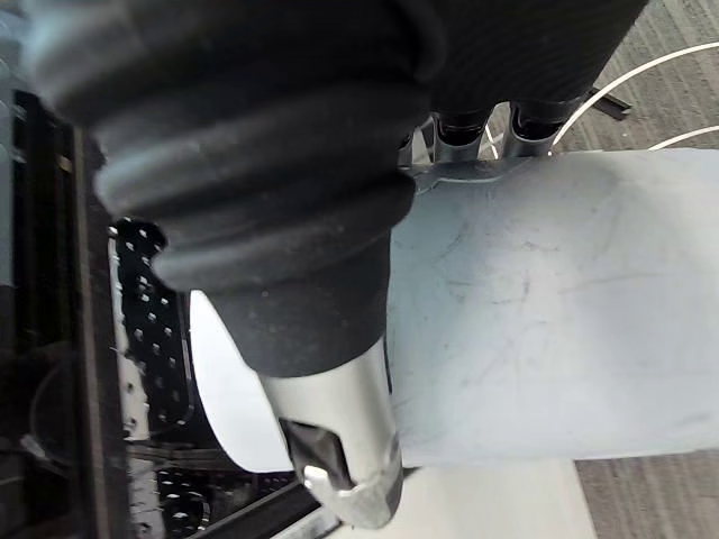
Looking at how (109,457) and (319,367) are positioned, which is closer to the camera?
(319,367)

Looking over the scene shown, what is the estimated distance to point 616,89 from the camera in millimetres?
590

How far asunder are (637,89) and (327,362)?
0.783m

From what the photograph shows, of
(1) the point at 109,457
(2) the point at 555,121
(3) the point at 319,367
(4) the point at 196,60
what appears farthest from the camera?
(1) the point at 109,457

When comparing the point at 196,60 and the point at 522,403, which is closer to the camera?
the point at 196,60

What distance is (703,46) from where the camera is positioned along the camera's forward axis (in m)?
0.504

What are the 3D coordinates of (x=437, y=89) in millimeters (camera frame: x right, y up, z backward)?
(16, 37, -64)

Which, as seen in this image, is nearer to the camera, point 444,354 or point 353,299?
point 353,299

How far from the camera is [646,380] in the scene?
78 millimetres

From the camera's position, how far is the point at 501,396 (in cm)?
8.1

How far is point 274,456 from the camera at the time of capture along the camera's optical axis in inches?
3.62

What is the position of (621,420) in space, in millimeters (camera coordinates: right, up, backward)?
(64, -32, -80)

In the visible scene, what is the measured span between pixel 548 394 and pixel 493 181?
0.174ft

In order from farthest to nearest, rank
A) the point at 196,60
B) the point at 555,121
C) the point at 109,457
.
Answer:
1. the point at 109,457
2. the point at 555,121
3. the point at 196,60

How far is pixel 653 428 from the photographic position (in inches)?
3.15

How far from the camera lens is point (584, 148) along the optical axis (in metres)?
0.624

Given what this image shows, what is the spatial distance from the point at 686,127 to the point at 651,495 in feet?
1.919

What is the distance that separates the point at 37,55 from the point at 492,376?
0.100 meters

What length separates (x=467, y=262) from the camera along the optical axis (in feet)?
0.264

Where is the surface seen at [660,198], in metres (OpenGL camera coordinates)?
(0.071, 0.020, -0.077)

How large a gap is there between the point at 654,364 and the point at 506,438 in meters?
0.038

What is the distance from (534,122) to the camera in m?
0.097

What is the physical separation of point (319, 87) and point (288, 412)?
0.060 metres
